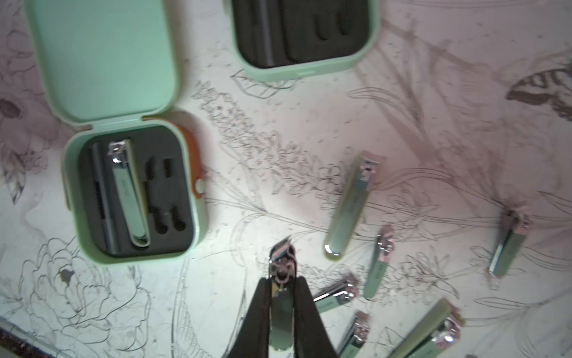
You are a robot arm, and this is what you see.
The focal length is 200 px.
Q: If the image were rotated 180 degrees, which side of the small clipper seen at 356,191 would the shiny metal nail clipper seen at 130,190 be on, left or right?
a) left
b) right
A: b) right
Q: To stop the small clipper seen at 356,191 from being pushed sideways into the shiny metal nail clipper seen at 130,190, which side of the small clipper seen at 356,191 should a stopper go on, right or left, as the camera sees it?
a) left
b) right
A: a) left
